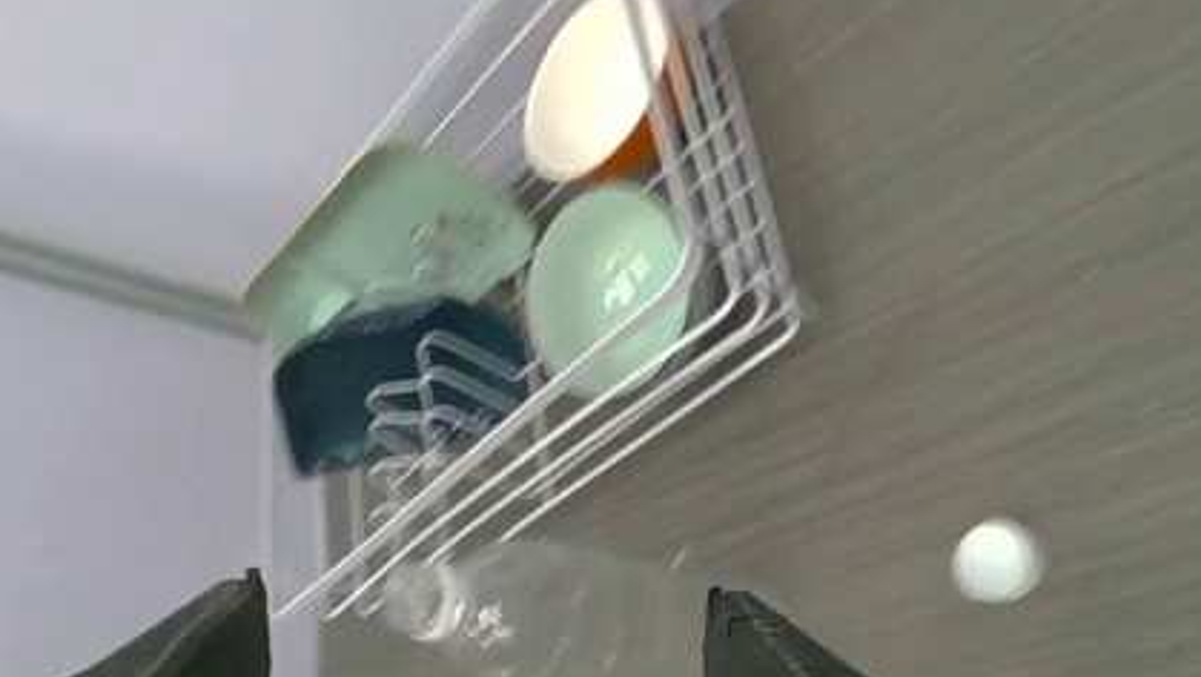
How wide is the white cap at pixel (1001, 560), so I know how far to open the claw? 35 millimetres
